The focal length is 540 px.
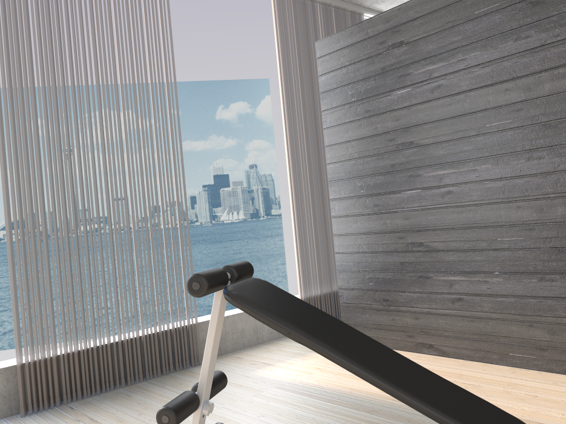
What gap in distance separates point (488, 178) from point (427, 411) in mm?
1644

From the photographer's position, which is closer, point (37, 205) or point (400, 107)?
point (37, 205)

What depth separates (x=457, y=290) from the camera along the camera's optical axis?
308 cm

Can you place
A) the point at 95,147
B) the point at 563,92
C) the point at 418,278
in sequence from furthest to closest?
the point at 95,147 → the point at 418,278 → the point at 563,92

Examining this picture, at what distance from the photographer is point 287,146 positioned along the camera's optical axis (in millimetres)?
4191

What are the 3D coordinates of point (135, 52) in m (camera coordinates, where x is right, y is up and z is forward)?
(-0.93, 1.01, 3.40)

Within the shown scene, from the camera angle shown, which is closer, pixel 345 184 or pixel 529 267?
pixel 529 267

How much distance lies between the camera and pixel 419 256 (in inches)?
128

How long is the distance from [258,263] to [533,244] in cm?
3064

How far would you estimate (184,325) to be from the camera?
3488 mm

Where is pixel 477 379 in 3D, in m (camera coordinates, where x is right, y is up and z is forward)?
(0.99, -0.85, 2.72)

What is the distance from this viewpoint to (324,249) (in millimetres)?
4374

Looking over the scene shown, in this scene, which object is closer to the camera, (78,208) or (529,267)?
(529,267)

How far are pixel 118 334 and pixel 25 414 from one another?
0.62 meters

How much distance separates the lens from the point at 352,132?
3.61 meters

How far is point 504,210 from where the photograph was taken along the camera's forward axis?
2836 millimetres

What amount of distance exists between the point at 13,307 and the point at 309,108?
2.62 m

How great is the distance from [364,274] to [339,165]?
0.77 metres

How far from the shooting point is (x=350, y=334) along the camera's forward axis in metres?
1.93

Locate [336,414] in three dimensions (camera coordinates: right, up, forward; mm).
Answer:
(244, -918, 2432)

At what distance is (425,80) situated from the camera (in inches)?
124

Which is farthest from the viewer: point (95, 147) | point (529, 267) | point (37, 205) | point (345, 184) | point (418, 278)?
point (95, 147)

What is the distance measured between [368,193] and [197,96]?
30.5m
